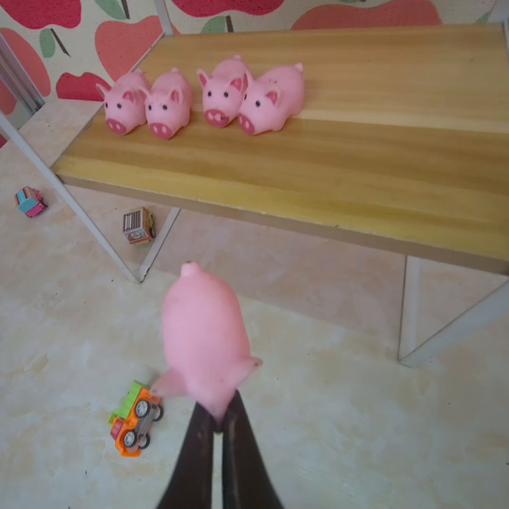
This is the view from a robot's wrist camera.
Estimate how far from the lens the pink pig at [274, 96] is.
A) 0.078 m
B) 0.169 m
B

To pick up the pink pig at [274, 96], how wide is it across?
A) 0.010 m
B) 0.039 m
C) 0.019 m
B

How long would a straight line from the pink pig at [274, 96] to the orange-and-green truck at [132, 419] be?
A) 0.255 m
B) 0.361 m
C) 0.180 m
A

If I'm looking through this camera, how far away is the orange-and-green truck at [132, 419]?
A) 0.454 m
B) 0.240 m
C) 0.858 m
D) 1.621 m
B

